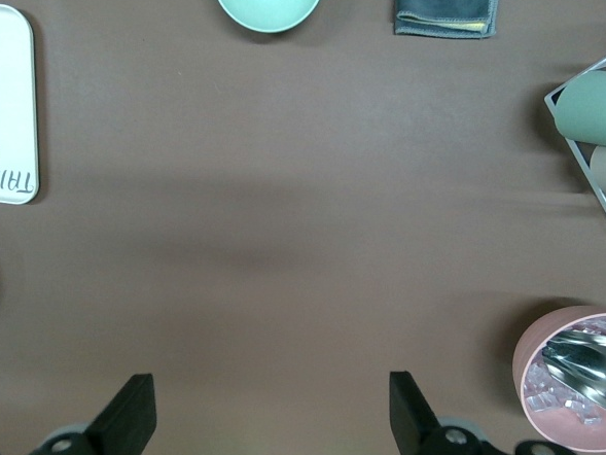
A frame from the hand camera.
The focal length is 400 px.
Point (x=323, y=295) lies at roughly 59cm from the camera.
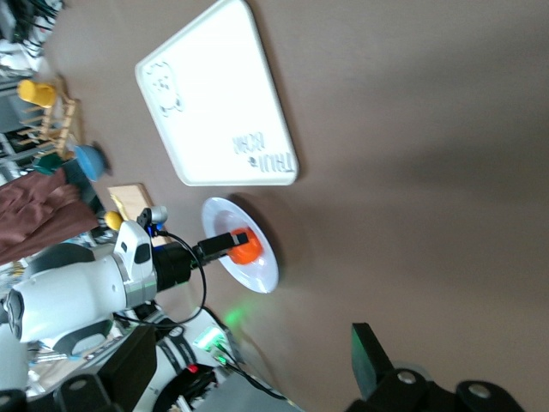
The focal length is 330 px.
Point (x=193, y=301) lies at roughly 118cm from the camera.
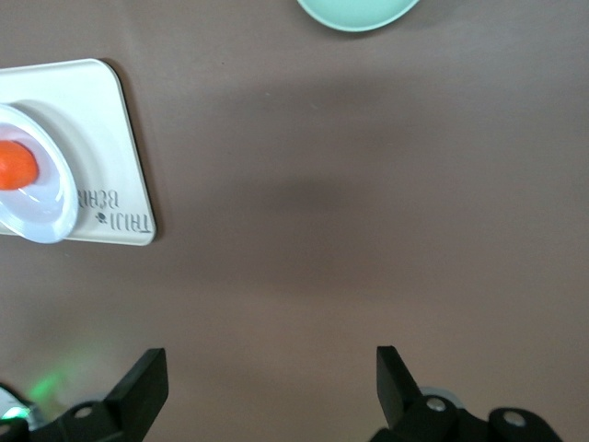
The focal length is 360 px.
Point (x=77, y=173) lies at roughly 54cm from the camera.
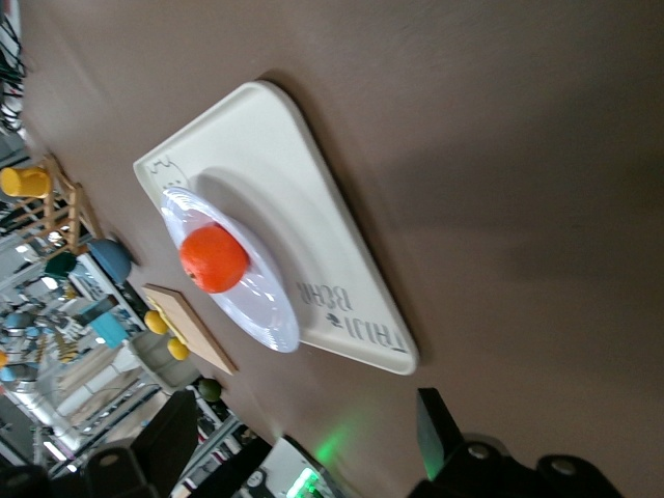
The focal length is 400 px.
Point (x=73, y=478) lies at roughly 10cm from the camera.
